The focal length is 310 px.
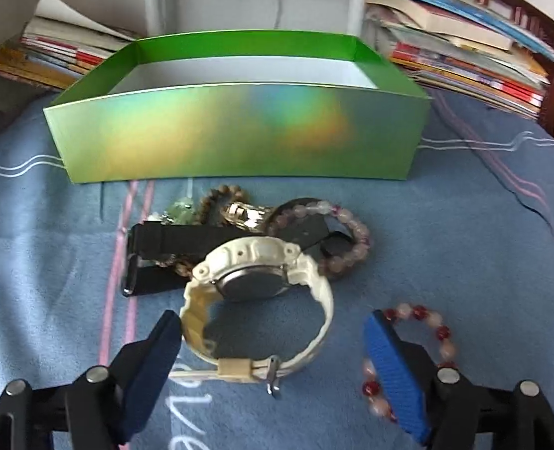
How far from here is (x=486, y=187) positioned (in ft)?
0.768

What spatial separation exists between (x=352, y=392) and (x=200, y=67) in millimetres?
364

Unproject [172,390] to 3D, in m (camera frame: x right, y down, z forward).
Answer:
(-0.047, 0.074, 0.117)

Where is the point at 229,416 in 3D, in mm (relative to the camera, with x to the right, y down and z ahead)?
(-20, 82, 112)

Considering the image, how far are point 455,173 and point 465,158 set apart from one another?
41 millimetres

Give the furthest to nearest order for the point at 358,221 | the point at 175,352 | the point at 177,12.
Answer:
1. the point at 177,12
2. the point at 358,221
3. the point at 175,352

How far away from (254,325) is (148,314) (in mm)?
56

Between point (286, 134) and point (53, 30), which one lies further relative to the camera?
point (53, 30)

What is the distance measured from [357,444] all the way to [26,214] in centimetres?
27.3

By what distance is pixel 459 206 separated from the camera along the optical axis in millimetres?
213

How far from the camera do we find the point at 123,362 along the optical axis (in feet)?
0.241

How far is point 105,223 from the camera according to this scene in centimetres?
18.7

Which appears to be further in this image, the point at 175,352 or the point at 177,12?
the point at 177,12

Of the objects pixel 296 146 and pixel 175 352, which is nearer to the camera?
pixel 175 352

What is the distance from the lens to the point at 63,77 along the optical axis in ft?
1.145

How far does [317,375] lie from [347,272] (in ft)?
0.204

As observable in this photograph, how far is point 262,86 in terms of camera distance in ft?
0.561

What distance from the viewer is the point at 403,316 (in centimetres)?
14.6

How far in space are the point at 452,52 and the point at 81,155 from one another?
456 mm

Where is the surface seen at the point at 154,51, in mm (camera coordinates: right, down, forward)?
(-149, -215, 313)

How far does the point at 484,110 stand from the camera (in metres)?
0.359

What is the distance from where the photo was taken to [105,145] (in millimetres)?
191

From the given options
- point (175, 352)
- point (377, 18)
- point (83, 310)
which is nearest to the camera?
point (175, 352)
